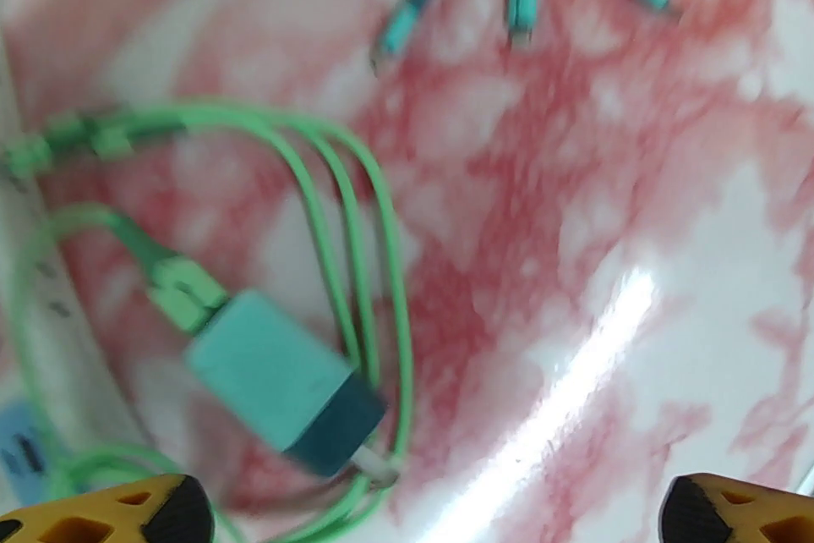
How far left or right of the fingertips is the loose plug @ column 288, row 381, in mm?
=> 28 left
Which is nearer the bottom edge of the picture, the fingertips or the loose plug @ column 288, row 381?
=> The fingertips.
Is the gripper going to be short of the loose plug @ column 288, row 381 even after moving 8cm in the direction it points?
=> No.
